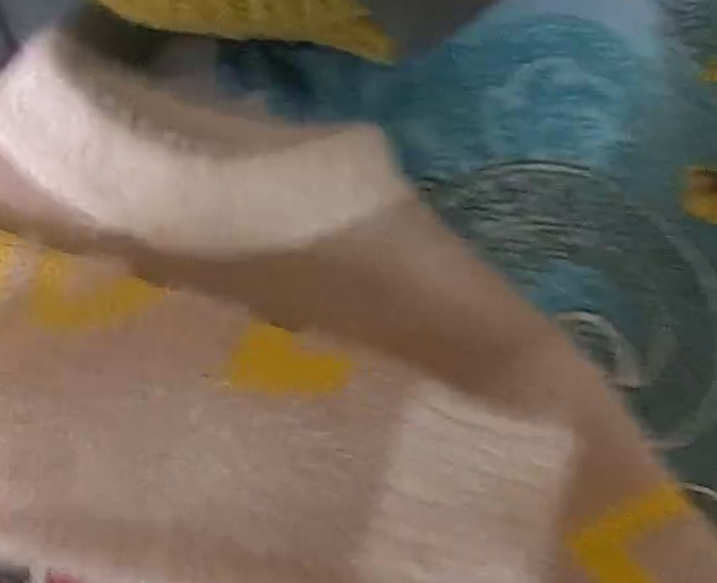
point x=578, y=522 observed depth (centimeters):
19.0
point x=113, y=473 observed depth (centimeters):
19.6
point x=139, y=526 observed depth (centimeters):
19.3
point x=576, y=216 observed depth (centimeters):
24.5
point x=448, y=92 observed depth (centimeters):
25.3
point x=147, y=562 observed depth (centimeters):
19.1
